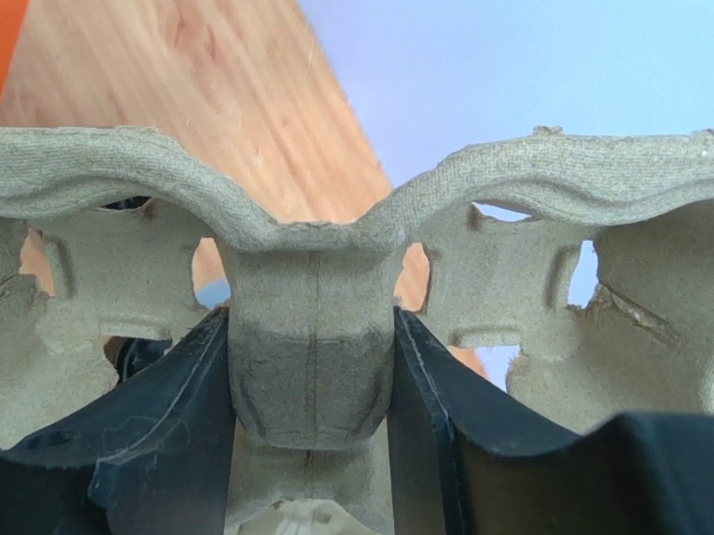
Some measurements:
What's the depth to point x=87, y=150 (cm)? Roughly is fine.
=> 10cm.
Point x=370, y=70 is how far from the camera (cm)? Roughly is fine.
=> 67cm.
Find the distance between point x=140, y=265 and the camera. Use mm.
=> 159mm.
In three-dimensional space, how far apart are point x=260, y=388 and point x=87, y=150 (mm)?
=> 57mm.
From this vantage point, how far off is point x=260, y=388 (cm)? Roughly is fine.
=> 12cm.
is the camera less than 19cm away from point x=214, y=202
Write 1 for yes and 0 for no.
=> 1
